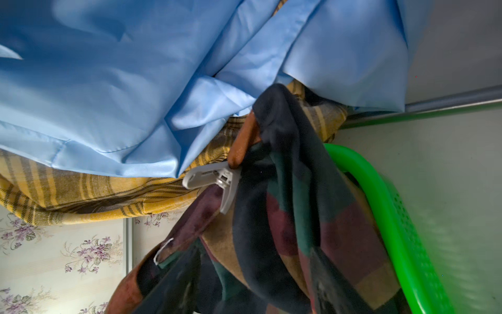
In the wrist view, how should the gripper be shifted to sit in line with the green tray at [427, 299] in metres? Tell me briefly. I'd say 0.109m to the right and 0.036m down.
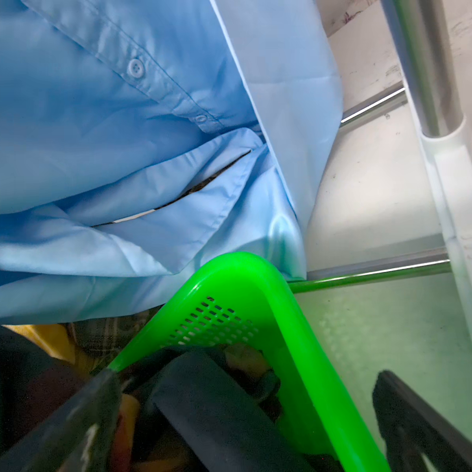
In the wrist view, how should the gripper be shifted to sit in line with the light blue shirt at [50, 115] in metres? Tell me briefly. I'd say 0.138m to the left and 0.075m up.
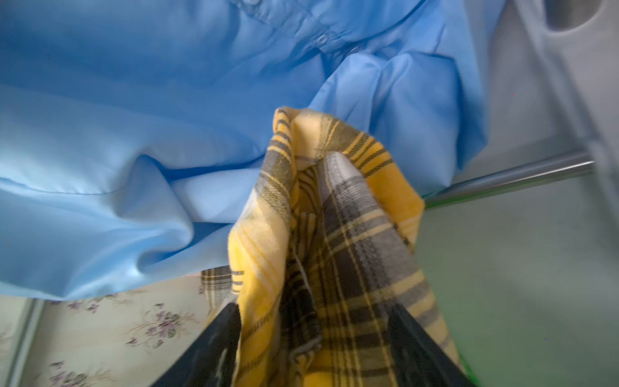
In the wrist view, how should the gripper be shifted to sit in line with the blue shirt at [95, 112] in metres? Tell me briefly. I'd say 0.126m to the left and 0.071m up.
